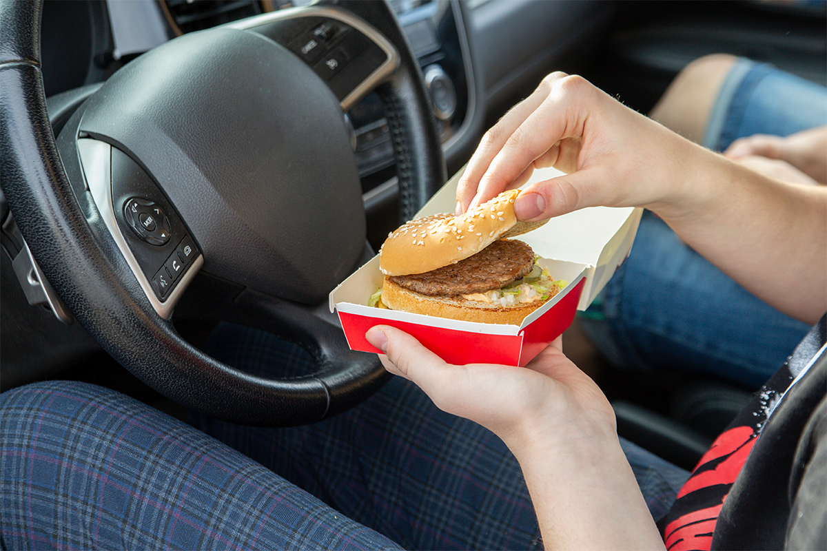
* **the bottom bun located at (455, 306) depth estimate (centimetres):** 53.2
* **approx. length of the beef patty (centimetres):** 8.7
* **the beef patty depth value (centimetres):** 54.4
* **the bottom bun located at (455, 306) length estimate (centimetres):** 10.0
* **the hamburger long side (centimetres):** 11.5
